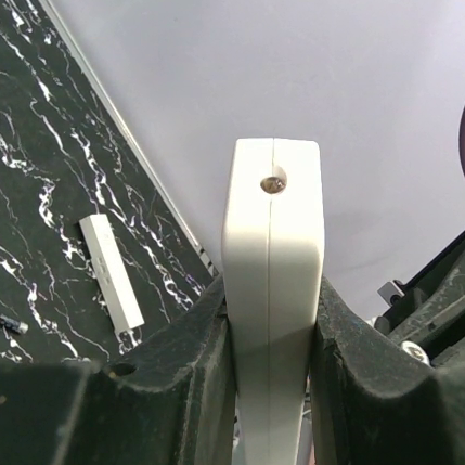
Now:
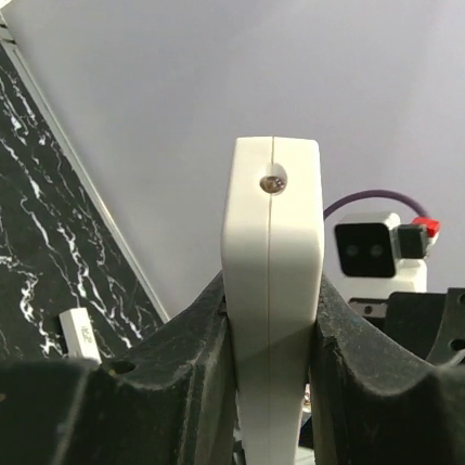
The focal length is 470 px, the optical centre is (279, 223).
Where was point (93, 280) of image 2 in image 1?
[111, 187]
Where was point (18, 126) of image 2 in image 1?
[21, 22]
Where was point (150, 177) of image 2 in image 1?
[163, 81]
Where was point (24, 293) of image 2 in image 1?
[42, 198]
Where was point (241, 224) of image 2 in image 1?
moved
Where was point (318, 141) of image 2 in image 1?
[344, 37]
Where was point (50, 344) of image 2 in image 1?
[72, 249]
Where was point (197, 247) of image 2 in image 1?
[216, 156]
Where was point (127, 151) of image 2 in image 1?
[138, 52]
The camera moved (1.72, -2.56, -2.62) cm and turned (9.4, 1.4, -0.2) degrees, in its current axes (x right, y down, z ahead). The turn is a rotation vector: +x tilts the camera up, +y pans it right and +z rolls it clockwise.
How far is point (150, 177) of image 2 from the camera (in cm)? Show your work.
Match in image 1: (163, 81)
Lens distortion: small
Without the rotation = (163, 81) rotated by (-9.4, -1.4, 0.2) degrees = (155, 161)
Shift in y = 161 - 177 = -16 px
Pixels from centre = 161 - 223 = -62 px
Depth = (focal length × move down - pixels from centre × move ahead) / shift = (470 × (-2.56) - (-62) × (-2.62)) / (-16) = (-1203.2 - 162.44) / (-16) = -1365.64 / (-16) = 85.4 cm
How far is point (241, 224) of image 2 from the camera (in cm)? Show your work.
Match in image 1: it moved, so can't triangulate
Depth ≈ 9.0 cm
